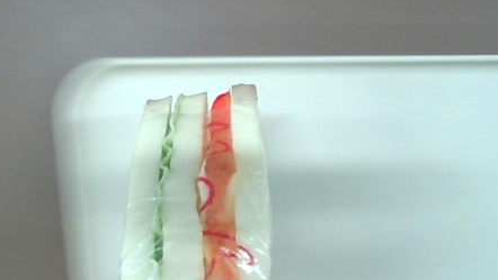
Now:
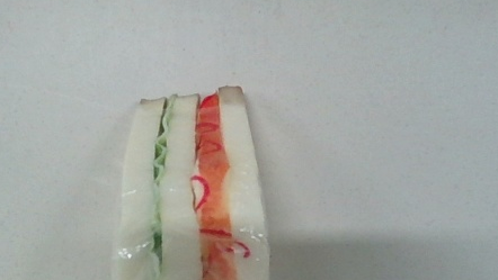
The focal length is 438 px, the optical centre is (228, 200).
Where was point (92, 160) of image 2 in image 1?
[310, 204]
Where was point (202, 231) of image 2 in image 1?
moved
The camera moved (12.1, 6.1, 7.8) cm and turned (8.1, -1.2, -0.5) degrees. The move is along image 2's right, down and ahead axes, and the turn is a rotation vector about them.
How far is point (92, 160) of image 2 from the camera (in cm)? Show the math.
In image 1: (310, 204)
Lens distortion: small
Corrected for the turn = (310, 204) rotated by (-8.1, 1.2, 0.5) degrees = (320, 267)
Parallax in x = 320 - 92 = 228 px
Pixels from centre = 320 - 228 = 92 px
Depth = (focal length × move right - pixels from centre × move ahead) / parallax = (438 × 12.1 - 92 × 7.8) / 228 = (5299.8 - 717.6) / 228 = 4582.2 / 228 = 20.1 cm
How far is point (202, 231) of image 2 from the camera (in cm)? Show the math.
In image 1: it moved, so can't triangulate
Depth ≈ 13.3 cm
